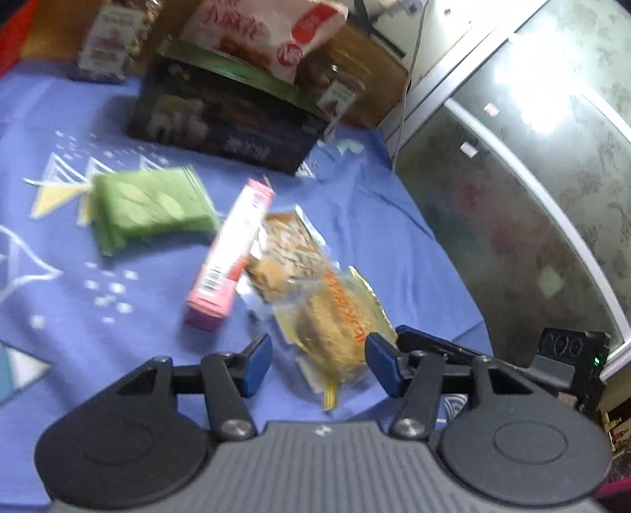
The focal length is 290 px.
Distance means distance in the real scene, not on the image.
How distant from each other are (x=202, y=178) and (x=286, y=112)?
0.110 meters

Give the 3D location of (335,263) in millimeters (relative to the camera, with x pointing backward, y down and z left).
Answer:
(-275, -7, -12)

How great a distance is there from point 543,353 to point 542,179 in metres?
0.438

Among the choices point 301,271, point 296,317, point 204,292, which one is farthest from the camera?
point 301,271

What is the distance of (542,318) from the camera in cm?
48.0

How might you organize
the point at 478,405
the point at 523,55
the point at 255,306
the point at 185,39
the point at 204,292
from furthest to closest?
1. the point at 523,55
2. the point at 185,39
3. the point at 255,306
4. the point at 204,292
5. the point at 478,405

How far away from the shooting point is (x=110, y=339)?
11.6 cm

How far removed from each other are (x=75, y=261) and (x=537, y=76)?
835 millimetres

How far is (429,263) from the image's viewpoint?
0.444 m

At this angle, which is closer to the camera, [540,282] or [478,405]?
[478,405]

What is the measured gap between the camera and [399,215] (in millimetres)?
484

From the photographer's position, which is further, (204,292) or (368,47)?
(368,47)

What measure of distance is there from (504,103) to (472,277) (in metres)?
0.419

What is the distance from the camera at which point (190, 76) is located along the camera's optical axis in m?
0.195

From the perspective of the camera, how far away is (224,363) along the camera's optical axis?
0.300ft

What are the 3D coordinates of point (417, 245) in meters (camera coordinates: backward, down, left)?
(-0.451, -0.040, -0.151)

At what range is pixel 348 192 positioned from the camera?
0.376 metres

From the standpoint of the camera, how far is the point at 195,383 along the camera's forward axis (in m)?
0.083

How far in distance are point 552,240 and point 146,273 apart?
65.4 centimetres

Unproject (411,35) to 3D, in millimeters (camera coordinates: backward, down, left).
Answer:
(-484, -533, -202)

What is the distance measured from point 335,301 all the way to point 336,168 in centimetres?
31.0

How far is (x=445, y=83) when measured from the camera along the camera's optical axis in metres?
0.578

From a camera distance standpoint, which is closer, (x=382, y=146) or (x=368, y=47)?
(x=368, y=47)
